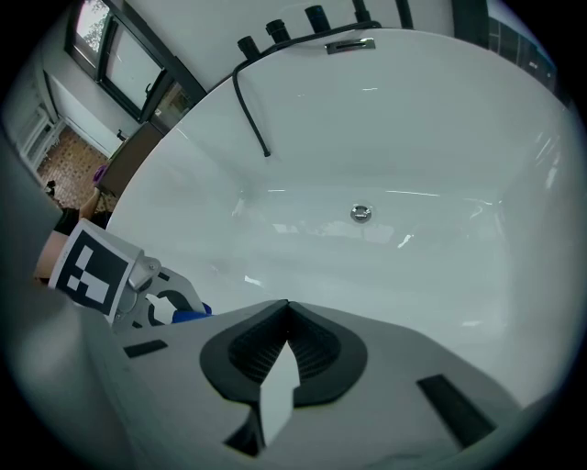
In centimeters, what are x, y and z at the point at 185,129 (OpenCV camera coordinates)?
(-45.9, -45.5, 42.7)

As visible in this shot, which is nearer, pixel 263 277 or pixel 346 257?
pixel 346 257

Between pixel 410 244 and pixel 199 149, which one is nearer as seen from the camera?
pixel 410 244

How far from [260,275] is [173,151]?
0.64 meters

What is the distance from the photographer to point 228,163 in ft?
1.80

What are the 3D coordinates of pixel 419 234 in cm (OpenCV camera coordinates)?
(38.4, 0.1, 32.6)

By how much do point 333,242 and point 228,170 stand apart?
1.815ft

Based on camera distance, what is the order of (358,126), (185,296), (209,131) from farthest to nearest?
(209,131)
(358,126)
(185,296)

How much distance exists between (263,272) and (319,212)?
0.974 feet

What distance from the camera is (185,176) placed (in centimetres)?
47.9

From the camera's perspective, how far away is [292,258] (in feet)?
1.53

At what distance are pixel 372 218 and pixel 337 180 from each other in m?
0.19

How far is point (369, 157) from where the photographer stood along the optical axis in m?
0.36

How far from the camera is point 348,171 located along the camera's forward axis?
1.402 feet

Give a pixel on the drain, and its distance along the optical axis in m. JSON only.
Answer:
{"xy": [359, 214], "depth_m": 0.438}

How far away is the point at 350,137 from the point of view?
329mm

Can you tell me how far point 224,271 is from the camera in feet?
1.79

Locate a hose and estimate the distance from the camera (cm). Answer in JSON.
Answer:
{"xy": [246, 109], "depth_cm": 32.6}

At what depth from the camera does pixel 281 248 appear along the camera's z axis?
0.50m
